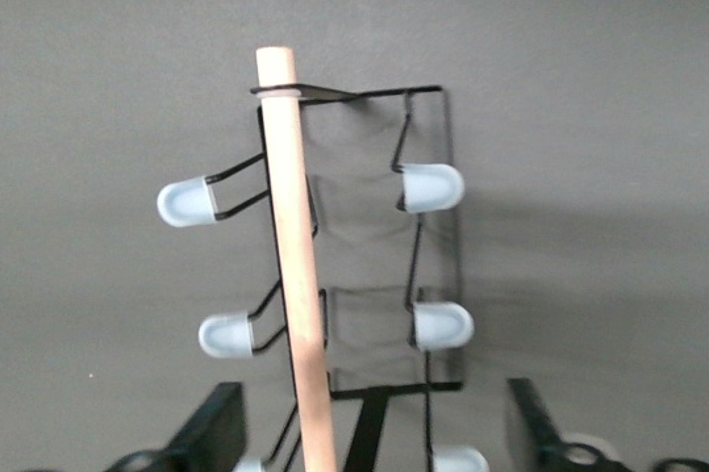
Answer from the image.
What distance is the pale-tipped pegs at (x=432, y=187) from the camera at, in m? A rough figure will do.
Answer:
It's about 0.21 m away.
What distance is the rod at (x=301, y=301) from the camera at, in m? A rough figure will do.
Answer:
It's about 0.20 m away.
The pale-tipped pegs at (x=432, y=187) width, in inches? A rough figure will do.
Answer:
About 1 in, judging by the image.
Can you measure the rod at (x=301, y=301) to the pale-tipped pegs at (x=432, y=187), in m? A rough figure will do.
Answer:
The distance is about 0.07 m.
